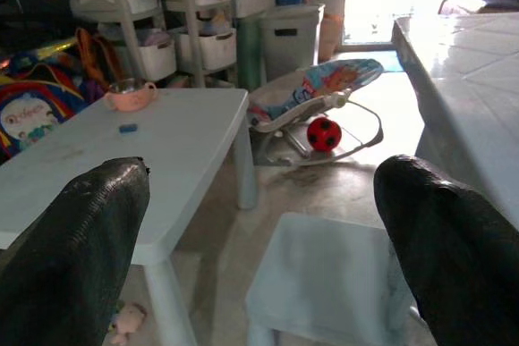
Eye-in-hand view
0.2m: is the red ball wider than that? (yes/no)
No.
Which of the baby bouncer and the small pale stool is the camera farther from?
baby bouncer
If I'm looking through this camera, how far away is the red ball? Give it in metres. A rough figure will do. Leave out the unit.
1.4
